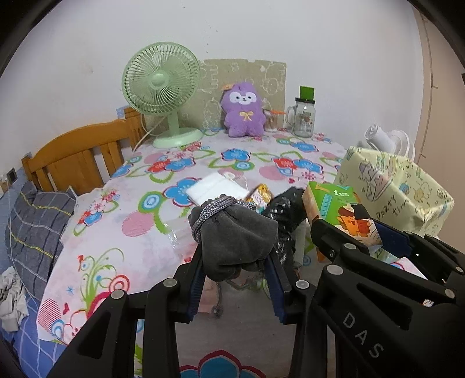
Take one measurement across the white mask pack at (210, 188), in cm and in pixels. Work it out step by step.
Physical span ≈ 8.3 cm
Opposite edges: (185, 192), (237, 184)
Apparent span = √((237 - 185)² + (192 - 184)²) = 53 px
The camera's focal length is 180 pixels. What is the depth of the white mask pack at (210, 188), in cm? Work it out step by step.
Depth = focal length · physical span / apparent span = 180 · 8.3 / 53 = 28.2 cm
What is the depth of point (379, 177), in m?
0.160
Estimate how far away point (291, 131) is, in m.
0.630
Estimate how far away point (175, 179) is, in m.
0.347
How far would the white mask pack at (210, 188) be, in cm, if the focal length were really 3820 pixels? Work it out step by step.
Depth = focal length · physical span / apparent span = 3820 · 8.3 / 53 = 598.2 cm
